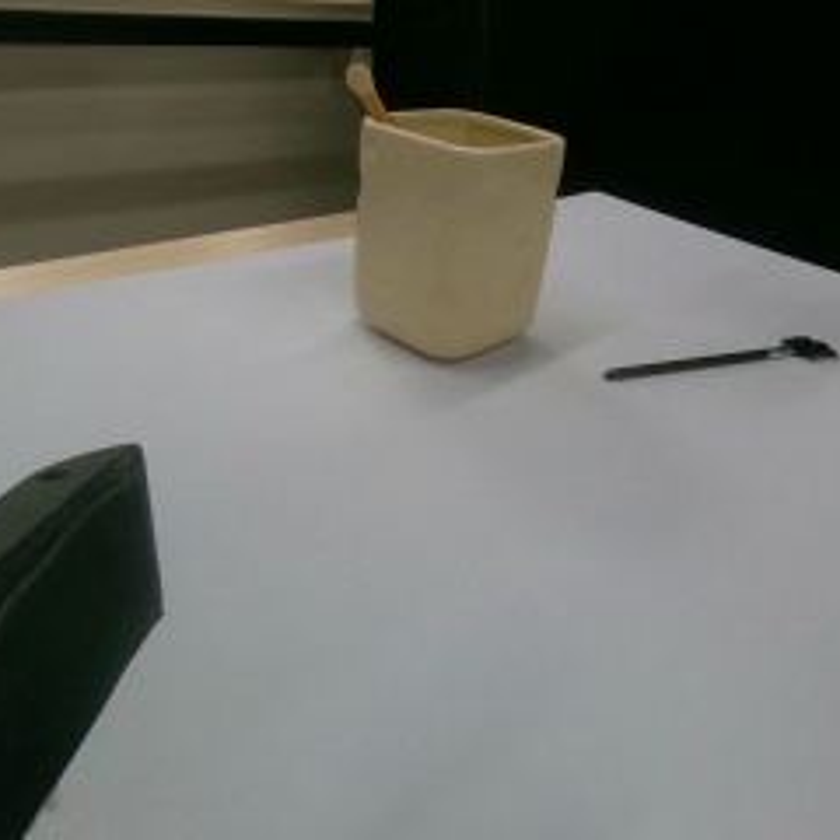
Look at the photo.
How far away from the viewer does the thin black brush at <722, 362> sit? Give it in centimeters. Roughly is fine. 43
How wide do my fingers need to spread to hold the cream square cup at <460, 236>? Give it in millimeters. 96
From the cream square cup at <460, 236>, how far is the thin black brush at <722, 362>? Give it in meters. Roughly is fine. 0.18
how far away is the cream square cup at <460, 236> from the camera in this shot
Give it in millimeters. 353
